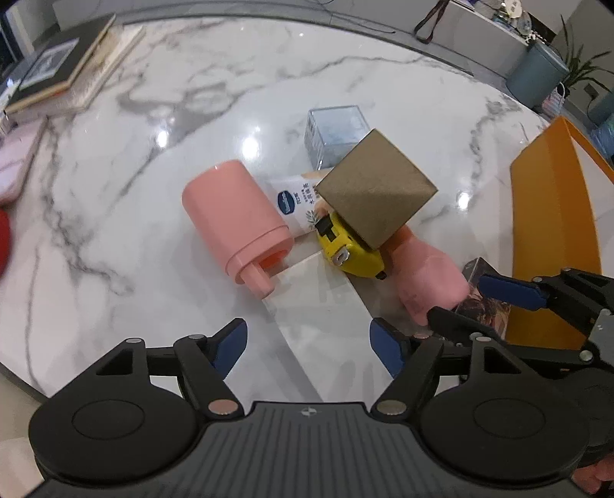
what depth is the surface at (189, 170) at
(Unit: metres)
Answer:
Roughly 0.239 metres.
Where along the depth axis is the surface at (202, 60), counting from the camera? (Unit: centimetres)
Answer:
Roughly 29.5 centimetres.
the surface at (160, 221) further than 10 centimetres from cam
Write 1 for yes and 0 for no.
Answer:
1
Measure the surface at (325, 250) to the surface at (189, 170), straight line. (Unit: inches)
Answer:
Roughly 5.9 inches.
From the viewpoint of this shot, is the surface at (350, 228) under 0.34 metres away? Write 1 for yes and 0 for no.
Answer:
1
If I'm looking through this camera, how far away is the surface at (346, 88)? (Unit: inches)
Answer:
Roughly 11.9 inches.
